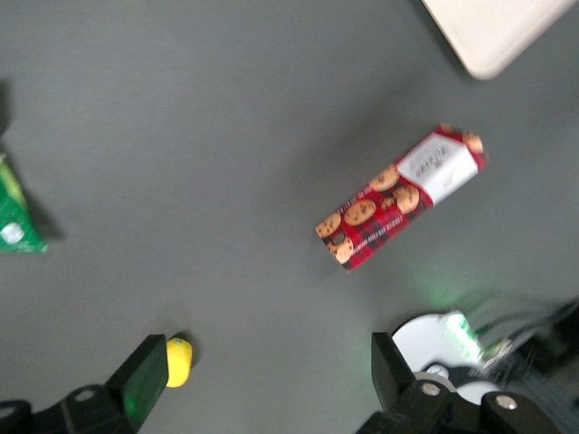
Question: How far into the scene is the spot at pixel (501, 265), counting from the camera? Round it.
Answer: Estimated at 24 in.

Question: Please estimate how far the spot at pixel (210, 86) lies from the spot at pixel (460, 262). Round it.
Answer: They're about 19 in apart.

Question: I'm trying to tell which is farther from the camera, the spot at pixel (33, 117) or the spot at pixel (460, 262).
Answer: The spot at pixel (460, 262) is more distant.

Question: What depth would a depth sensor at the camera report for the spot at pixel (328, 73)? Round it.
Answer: It's roughly 18 in from the lens.

